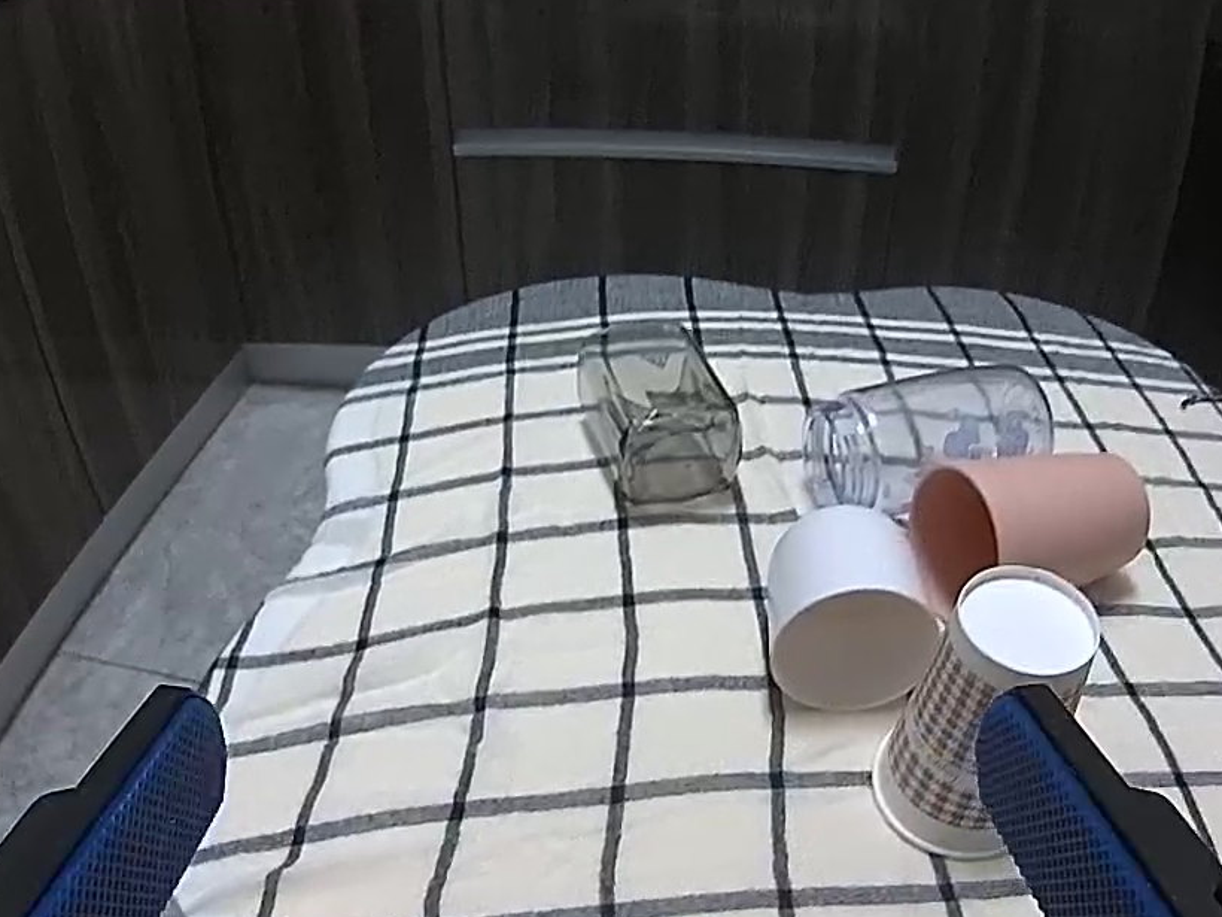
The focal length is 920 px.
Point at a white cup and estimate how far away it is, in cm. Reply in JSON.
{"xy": [854, 629], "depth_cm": 33.0}
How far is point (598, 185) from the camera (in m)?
1.182
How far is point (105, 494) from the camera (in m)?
1.049
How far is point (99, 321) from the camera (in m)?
1.012
